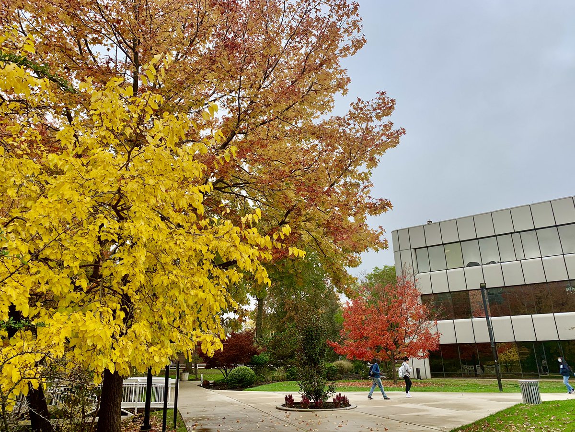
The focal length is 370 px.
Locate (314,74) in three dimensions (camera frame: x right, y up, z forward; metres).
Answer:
(0.60, 3.12, 8.13)

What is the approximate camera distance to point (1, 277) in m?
3.35

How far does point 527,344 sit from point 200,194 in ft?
86.3

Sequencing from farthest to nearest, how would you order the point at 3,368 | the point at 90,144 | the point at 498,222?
the point at 498,222, the point at 90,144, the point at 3,368

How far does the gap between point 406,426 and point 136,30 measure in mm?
10537

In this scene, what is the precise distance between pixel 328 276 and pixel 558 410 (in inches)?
273

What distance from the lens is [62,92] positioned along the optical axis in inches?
254

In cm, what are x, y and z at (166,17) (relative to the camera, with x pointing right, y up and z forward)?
(-250, 408, 759)

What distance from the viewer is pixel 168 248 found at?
4.19 metres

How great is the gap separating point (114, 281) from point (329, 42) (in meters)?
6.75

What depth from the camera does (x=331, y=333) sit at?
34562 mm

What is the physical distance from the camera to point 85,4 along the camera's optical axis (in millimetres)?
6730

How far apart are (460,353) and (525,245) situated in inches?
333

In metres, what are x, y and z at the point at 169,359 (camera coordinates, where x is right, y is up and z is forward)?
(-1.36, -1.65, 4.24)

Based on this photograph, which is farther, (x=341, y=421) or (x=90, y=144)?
(x=341, y=421)

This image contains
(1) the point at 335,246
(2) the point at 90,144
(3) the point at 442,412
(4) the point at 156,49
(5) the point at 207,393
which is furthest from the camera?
(5) the point at 207,393

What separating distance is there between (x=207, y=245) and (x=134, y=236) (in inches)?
33.4

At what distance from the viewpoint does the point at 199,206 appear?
4.32 metres

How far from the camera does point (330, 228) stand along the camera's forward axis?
8312mm

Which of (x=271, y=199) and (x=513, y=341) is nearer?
(x=271, y=199)

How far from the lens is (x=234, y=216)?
945 cm

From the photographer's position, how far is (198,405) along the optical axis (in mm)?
14719

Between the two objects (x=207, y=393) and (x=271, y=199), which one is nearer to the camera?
(x=271, y=199)
